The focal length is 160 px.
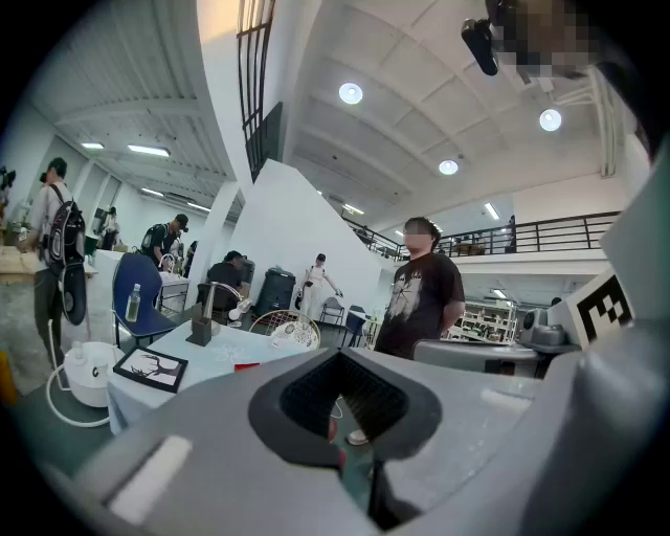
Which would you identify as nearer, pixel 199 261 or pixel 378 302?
pixel 199 261

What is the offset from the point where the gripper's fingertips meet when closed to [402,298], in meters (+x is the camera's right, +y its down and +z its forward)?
(0.364, 0.114, 0.742)

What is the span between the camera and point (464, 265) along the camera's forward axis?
3433mm

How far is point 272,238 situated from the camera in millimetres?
3187

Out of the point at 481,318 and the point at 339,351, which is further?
the point at 481,318

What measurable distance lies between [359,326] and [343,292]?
1.465 m

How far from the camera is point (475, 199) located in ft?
10.935

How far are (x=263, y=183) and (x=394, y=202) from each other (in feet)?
16.408

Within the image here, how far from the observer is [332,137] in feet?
13.524

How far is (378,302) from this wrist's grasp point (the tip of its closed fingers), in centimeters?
546.8

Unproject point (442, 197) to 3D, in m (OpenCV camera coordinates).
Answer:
(3.398, -2.333, 4.295)

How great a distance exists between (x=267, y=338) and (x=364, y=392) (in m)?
0.869

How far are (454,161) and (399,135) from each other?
5.700 ft

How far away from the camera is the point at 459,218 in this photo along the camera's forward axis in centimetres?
443.2

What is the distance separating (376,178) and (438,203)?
95.35 inches

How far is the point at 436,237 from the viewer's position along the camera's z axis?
3.032 ft

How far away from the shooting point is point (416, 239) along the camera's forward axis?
90.9cm

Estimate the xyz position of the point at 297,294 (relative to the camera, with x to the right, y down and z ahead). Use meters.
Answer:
(-0.831, 0.539, 3.288)

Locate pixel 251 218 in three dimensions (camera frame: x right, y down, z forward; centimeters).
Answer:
(-181.9, -109.7, 306.0)

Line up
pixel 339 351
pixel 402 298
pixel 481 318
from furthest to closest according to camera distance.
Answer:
pixel 481 318 → pixel 402 298 → pixel 339 351

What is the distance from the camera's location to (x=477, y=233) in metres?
3.749

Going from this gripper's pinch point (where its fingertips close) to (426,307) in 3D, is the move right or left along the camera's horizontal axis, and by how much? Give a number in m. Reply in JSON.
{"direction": "right", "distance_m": 0.453}

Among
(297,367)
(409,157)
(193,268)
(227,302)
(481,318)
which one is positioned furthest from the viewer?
(409,157)

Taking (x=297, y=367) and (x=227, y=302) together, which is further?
(x=227, y=302)

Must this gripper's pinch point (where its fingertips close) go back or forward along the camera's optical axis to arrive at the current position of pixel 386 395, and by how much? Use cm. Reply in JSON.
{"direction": "back", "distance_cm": 5.1}

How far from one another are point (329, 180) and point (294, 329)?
6228 mm

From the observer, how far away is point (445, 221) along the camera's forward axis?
4.832 meters
